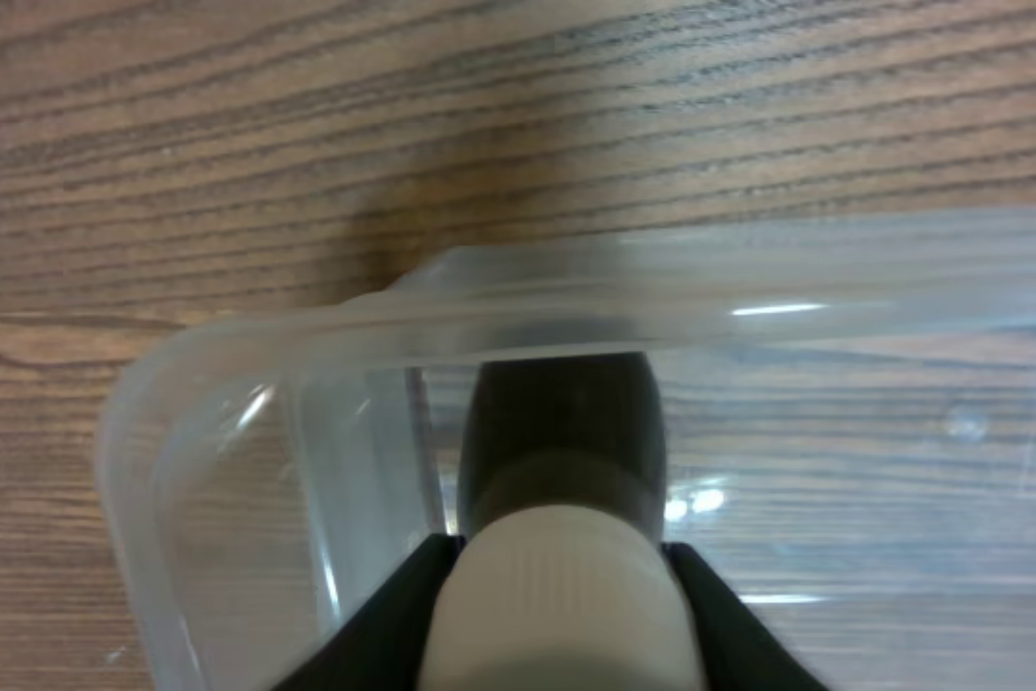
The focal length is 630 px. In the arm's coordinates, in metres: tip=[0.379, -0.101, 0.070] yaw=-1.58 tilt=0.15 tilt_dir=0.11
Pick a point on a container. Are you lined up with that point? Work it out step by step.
Container: at (910, 361)
Going straight down, the gripper lands at: (559, 386)
Error right in the picture ≈ 0.093 m
Error up in the picture ≈ 0.010 m
Picture right, in the arm's axes = (cos(yaw), sin(yaw)) = (cos(-1.58), sin(-1.58)) = (-0.009, -1.000)
Picture up, in the arm's axes = (-sin(yaw), cos(yaw)) = (1.000, -0.009)
Move = error right * picture right + error up * picture up = 0.093 * (-0.009, -1.000) + 0.010 * (1.000, -0.009) = (0.009, -0.093) m
Goal = tip + move = (0.379, -0.101) + (0.009, -0.093) = (0.388, -0.194) m
Distance to move = sqrt(0.009^2 + (-0.093)^2) = 0.093 m
Lined up (within 0.02 m)? 0.093 >= 0.02, so no
